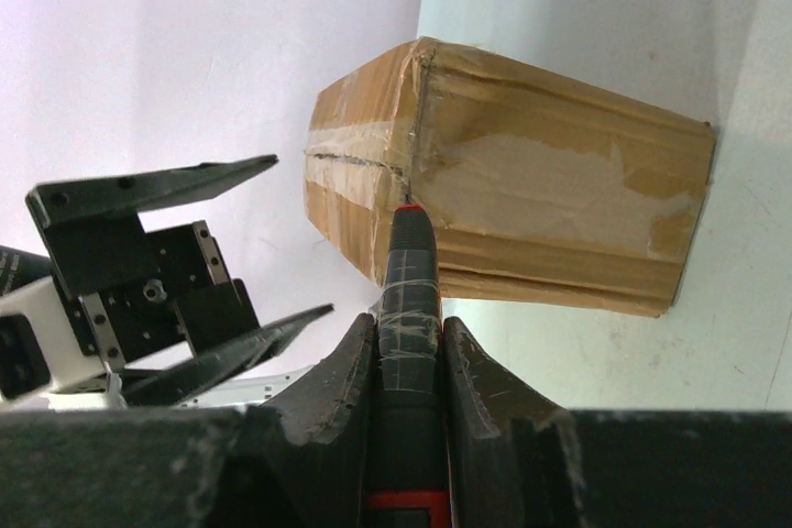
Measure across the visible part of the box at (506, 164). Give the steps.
Actual size ≈ 12.7 cm
Edges: (477, 298), (528, 65)
Size in pixels = √((528 - 477)² + (298 - 65)²) = 239 px
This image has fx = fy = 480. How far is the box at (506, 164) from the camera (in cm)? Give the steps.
Distance from the camera = focal length · actual size / size in pixels = 480 · 12.7 / 239 = 25.5 cm
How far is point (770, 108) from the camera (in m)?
0.271
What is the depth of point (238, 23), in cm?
78.7
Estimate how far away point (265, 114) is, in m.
0.826
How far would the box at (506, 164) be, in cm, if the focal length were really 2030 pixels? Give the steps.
Distance from the camera = focal length · actual size / size in pixels = 2030 · 12.7 / 239 = 107.9 cm
